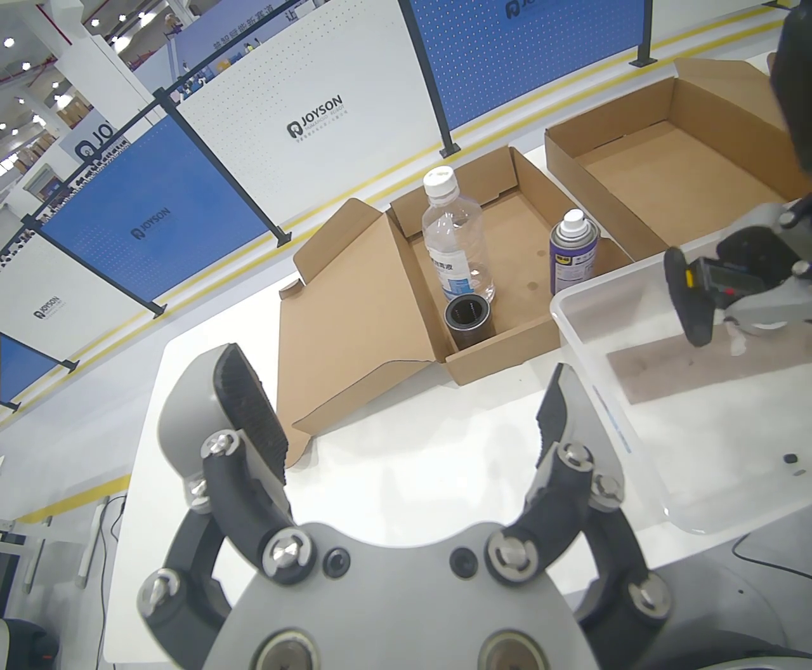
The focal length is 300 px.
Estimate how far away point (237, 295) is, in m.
2.430
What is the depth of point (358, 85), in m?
1.843
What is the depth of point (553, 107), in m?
1.933
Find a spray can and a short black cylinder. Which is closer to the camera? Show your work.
Spray can: pixel (573, 250), depth ≈ 29.2 cm
Short black cylinder: pixel (469, 320), depth ≈ 35.0 cm
Comparison: 29.2 < 35.0
Closer: spray can
